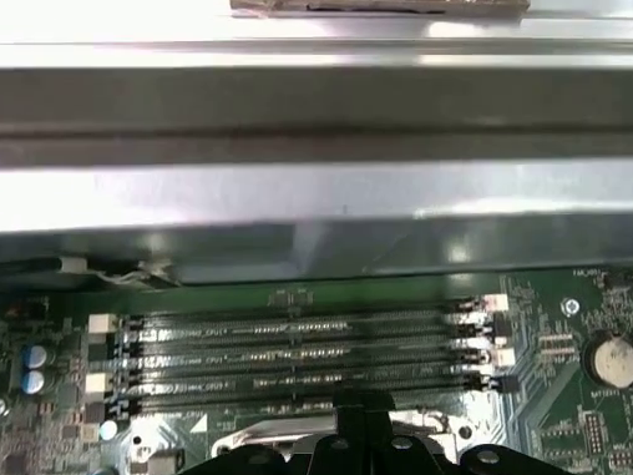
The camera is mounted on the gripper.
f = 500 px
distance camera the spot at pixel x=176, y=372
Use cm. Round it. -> That's 19 centimeters.
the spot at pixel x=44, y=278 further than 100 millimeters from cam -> Yes
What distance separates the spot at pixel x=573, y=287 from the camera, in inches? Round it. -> It's roughly 8 inches from the lens.
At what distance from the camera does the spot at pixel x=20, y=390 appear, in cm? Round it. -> It's roughly 19 centimeters from the lens.
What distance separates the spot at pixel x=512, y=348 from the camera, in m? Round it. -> Depth: 0.19 meters.
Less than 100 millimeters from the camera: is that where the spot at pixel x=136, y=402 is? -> No
